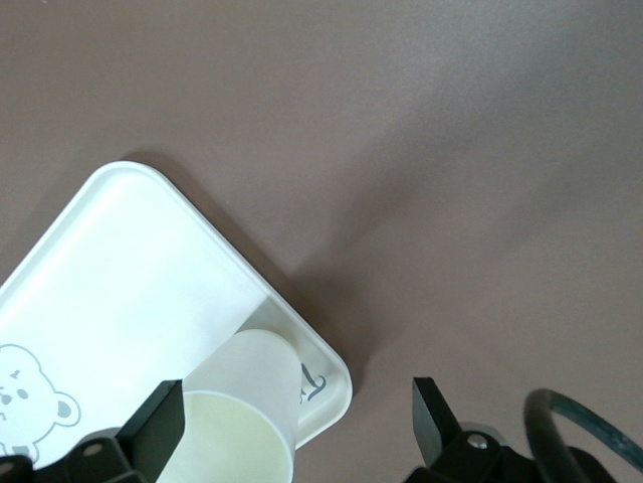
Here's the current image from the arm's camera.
<question>In terms of distance from the camera, does the point at (413, 78) exceed the point at (376, 305)?
(A) Yes (B) No</question>
<answer>B</answer>
<question>If I'm looking through this camera, how far away is the point at (479, 192)?
(A) 22.1 centimetres (B) 5.2 centimetres (C) 10.7 centimetres</question>
<answer>A</answer>
<question>Distance from camera: which is greater, the point at (332, 289) or the point at (477, 19)?
(A) the point at (332, 289) (B) the point at (477, 19)</question>
<answer>A</answer>
<question>how much farther is the point at (268, 239) compared to the point at (396, 18)
(A) 2.6 centimetres (B) 3.9 centimetres</question>
<answer>B</answer>
